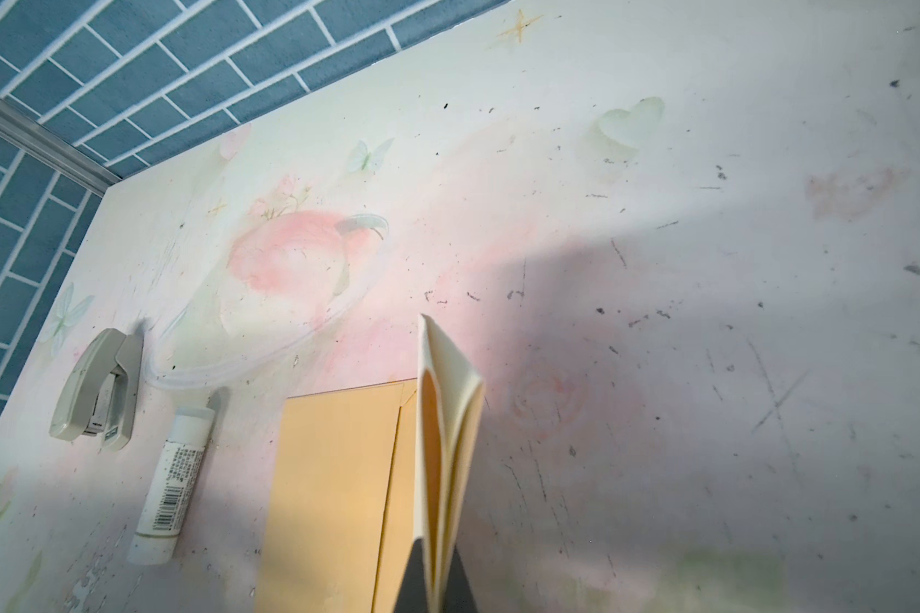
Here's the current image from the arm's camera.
If a curtain were drawn across the photo starting from the right edge, would the grey stapler be hidden before the centre is?

no

If I pad the canvas so the grey stapler ends up centred, which side needs no padding, right or left?

right

